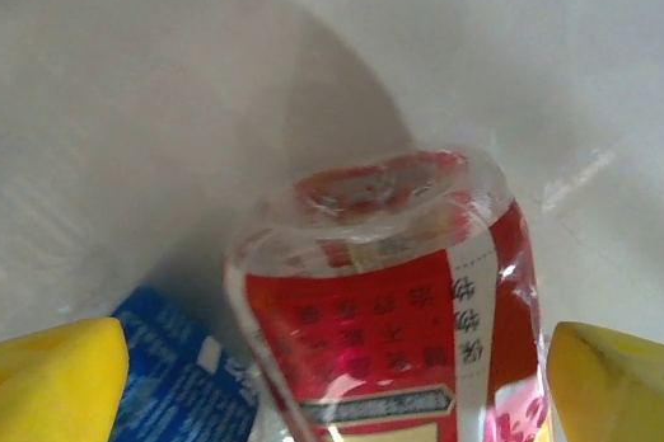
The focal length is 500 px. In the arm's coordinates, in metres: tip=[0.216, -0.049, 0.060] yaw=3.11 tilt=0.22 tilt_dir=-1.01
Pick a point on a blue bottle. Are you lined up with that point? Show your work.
Blue bottle: pixel (168, 395)
Spot straight below the gripper: (358, 237)
Offset right in the picture ≈ -0.042 m
Offset up in the picture ≈ -0.028 m
Picture right, in the arm's axes = (cos(yaw), sin(yaw)) = (cos(3.11), sin(3.11)) = (-1.000, 0.032)
Picture up, in the arm's axes = (-sin(yaw), cos(yaw)) = (-0.032, -1.000)
Move = offset right × picture right + offset up × picture up = -0.042 × (-1.000, 0.032) + (-0.028) × (-0.032, -1.000) = (0.043, 0.027) m
Goal = tip + move = (0.216, -0.049) + (0.043, 0.027) = (0.259, -0.022) m
Distance to move = √(0.043² + 0.027²) = 0.051 m
Lined up (within 0.02 m)? 0.051 ≥ 0.02, so no
